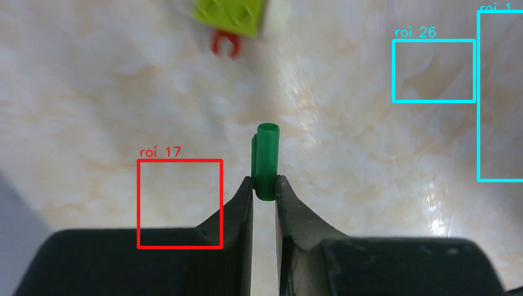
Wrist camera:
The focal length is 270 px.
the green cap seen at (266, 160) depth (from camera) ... 14cm
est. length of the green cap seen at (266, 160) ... 4cm
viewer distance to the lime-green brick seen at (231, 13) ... 13cm
